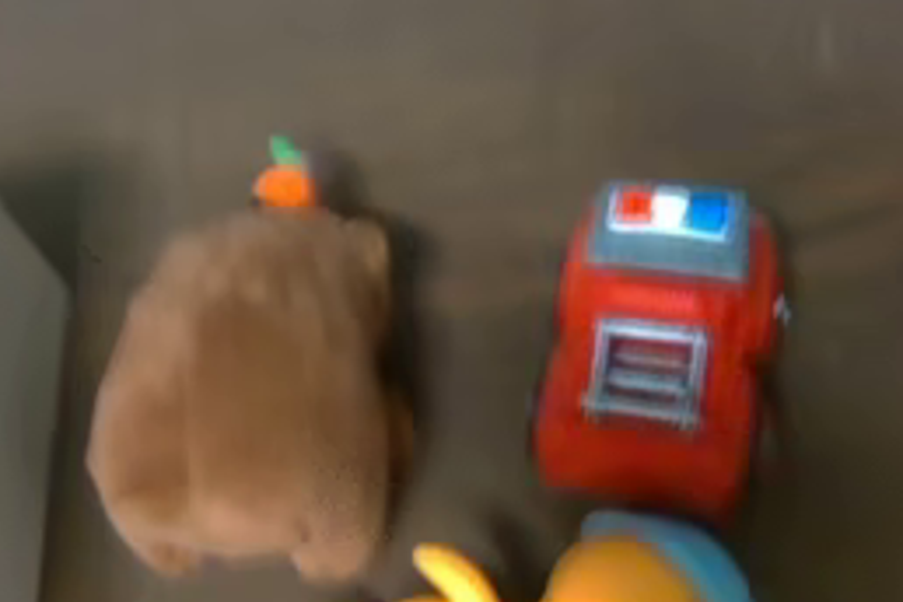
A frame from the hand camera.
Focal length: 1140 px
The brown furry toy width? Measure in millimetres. about 74 millimeters
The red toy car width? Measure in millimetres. about 56 millimeters
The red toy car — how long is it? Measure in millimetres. about 84 millimeters
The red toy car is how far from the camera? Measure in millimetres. about 289 millimeters
